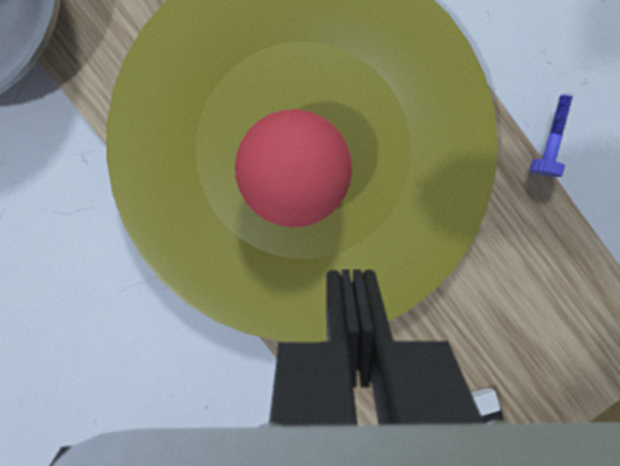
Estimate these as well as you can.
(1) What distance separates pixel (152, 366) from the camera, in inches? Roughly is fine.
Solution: 12
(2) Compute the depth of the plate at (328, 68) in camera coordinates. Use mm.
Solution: 281
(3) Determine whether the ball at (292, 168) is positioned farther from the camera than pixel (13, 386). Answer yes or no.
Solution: No.
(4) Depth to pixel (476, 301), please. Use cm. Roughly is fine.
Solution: 29
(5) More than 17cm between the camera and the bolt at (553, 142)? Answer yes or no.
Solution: Yes.
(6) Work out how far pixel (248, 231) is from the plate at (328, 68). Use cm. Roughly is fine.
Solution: 11
